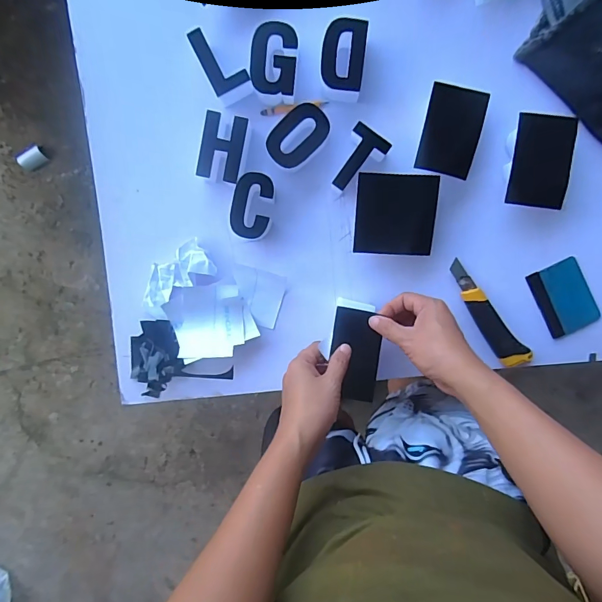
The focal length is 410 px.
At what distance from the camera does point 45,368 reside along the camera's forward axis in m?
1.36

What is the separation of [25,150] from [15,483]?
1.10 meters

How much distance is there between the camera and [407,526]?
14.06 inches

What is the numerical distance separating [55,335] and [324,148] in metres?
1.21

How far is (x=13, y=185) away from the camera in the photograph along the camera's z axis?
1328 mm

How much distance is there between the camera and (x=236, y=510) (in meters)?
0.38

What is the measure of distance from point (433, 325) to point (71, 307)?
4.202 ft

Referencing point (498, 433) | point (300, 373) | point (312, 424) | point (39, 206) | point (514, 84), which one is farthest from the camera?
point (39, 206)

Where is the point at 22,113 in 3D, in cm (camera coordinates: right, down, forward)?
(-88.6, -59.9, 129.7)

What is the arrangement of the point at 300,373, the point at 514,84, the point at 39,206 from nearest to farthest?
the point at 300,373 < the point at 514,84 < the point at 39,206

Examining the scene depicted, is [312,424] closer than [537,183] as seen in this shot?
Yes

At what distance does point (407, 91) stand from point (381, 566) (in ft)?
1.81

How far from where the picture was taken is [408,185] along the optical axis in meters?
0.52

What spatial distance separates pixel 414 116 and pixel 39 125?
50.33 inches

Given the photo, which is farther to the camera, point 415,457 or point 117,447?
point 117,447

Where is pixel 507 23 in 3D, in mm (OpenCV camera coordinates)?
(269, -362, 530)

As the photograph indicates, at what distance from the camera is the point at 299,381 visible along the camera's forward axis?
1.527ft

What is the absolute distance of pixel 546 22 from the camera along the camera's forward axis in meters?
0.52

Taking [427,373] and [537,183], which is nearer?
[427,373]

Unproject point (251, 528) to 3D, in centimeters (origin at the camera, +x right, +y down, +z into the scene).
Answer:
(-4.5, 20.6, 36.9)

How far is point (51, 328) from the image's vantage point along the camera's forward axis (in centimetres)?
136.1

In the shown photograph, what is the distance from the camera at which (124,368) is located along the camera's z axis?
0.58 metres

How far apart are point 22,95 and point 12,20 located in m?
0.27
